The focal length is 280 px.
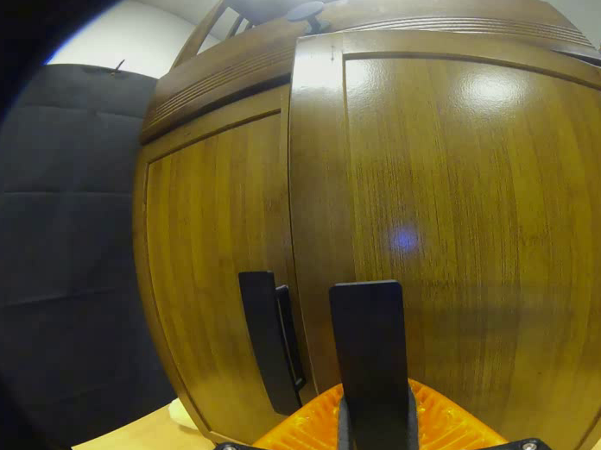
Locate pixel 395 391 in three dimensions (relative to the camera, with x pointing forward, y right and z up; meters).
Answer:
(0.099, 0.039, -0.086)

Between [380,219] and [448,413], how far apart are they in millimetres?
139

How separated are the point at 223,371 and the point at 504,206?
1.126ft

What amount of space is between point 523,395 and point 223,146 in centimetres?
38.1

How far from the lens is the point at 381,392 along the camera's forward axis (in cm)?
10.1

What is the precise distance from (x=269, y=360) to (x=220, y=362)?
132mm

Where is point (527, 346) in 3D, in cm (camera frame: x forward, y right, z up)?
(13.0, 15.7, -9.7)

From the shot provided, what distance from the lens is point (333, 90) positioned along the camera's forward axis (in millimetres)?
188

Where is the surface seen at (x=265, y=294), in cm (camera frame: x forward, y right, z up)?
(19.1, -2.6, -5.4)

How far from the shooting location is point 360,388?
10.3cm

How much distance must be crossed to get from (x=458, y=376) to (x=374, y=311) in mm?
121

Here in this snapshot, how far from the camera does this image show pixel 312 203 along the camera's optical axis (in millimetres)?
186

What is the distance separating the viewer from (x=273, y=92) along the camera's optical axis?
0.257 m

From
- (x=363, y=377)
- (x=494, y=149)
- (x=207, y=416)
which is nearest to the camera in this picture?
(x=363, y=377)

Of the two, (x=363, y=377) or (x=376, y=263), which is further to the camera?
(x=376, y=263)

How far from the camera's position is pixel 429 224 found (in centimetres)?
16.9

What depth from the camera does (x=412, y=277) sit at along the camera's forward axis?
17.1 centimetres

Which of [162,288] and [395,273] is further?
[162,288]

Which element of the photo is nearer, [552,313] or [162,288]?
[552,313]

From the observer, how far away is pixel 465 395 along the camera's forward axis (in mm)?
144

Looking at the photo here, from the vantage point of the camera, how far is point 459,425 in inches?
2.53

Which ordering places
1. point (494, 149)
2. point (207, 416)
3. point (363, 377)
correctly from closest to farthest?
point (363, 377)
point (494, 149)
point (207, 416)

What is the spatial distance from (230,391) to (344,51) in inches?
16.60
